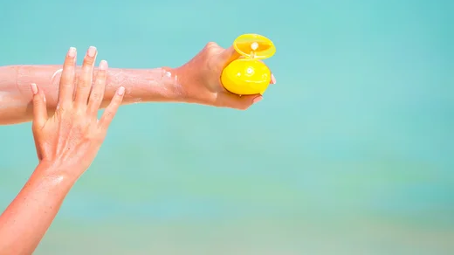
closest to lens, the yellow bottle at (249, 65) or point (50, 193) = point (50, 193)
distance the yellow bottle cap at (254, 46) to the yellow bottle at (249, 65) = 27 millimeters
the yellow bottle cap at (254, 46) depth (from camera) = 1250 millimeters
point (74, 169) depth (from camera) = 1039 millimeters
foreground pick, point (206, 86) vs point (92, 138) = point (92, 138)
